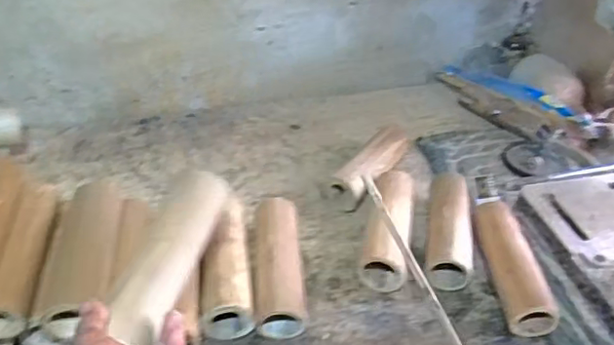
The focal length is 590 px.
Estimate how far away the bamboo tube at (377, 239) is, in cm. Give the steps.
Edge pixels: (392, 170), (382, 292)
Real span ≈ 15.9 cm
Span in the image = √((392 − 382)² + (292 − 170)²) = 122 px
Distance = focal length × real span / span in the image = 590 × 15.9 / 122 = 76.9 cm
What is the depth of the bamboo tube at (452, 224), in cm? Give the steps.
Edge pixels: (449, 172), (449, 291)
Real span ≈ 15.6 cm
Span in the image = 291 − 172 = 119 px
Distance = focal length × real span / span in the image = 590 × 15.6 / 119 = 77.3 cm
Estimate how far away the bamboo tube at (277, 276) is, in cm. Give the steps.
Edge pixels: (271, 197), (284, 339)
Real span ≈ 16.8 cm
Span in the image = √((284 − 271)² + (339 − 197)²) = 143 px
Distance = focal length × real span / span in the image = 590 × 16.8 / 143 = 69.3 cm
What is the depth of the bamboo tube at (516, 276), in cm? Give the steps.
Edge pixels: (492, 201), (540, 336)
Real span ≈ 17.7 cm
Span in the image = √((540 − 492)² + (336 − 201)²) = 143 px
Distance = focal length × real span / span in the image = 590 × 17.7 / 143 = 73.0 cm
